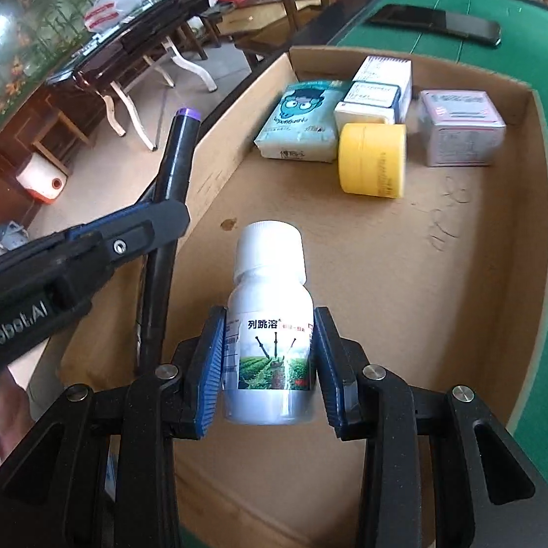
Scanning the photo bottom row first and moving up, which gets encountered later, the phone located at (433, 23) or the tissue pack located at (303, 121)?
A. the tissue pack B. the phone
B

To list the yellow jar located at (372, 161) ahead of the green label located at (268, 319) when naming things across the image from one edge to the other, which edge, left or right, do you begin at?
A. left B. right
B

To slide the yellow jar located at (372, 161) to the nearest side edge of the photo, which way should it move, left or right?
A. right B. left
A

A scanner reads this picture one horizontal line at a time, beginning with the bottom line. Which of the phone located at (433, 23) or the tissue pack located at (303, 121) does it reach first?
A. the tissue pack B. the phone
A

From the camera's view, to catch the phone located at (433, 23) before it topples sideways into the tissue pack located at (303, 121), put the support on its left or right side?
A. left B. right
A

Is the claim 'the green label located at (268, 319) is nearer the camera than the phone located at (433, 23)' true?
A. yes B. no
A

